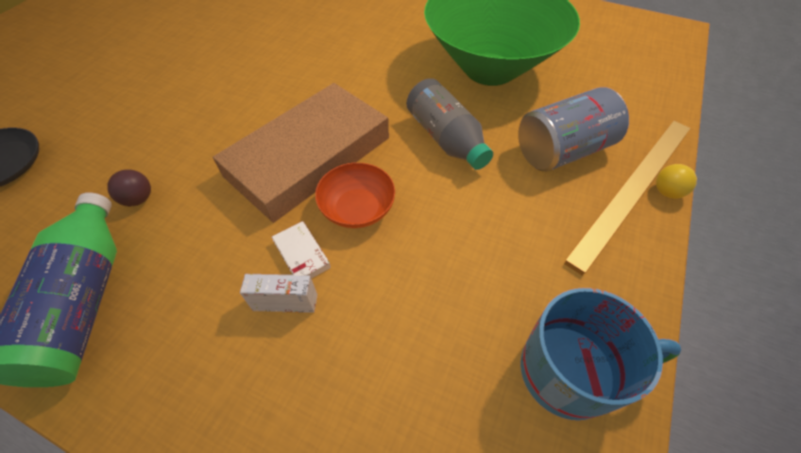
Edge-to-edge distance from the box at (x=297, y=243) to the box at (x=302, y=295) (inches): 0.4
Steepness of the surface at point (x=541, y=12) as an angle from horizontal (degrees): 54
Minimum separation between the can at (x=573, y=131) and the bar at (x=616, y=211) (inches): 1.5
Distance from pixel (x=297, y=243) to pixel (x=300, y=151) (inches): 4.6
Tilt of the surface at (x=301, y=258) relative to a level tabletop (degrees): 0
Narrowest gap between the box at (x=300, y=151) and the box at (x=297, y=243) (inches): 0.9
